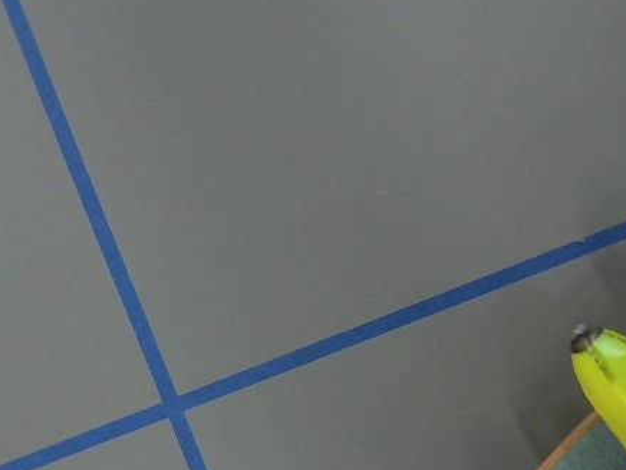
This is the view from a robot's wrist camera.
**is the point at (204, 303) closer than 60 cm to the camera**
Yes

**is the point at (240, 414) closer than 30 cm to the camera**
No

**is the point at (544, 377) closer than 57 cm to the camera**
Yes

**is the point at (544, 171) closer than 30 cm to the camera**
No

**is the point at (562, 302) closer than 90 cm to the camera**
Yes

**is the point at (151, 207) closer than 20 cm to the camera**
No

